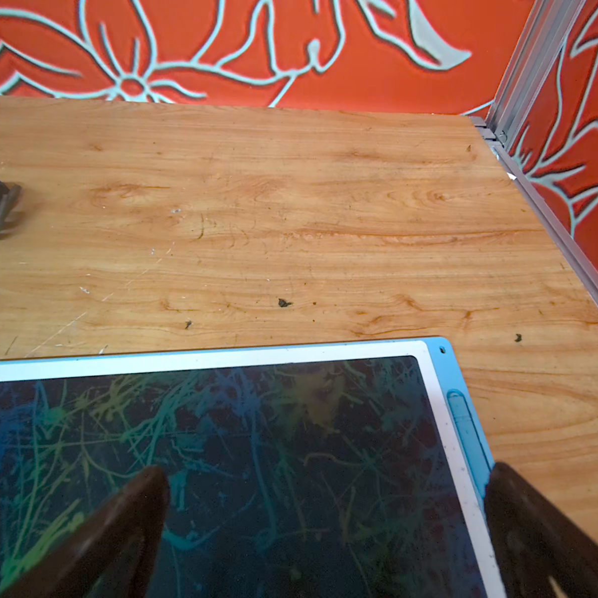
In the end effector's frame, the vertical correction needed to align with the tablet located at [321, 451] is 0.05 metres down.
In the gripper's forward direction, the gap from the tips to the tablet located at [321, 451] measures 0.05 metres.
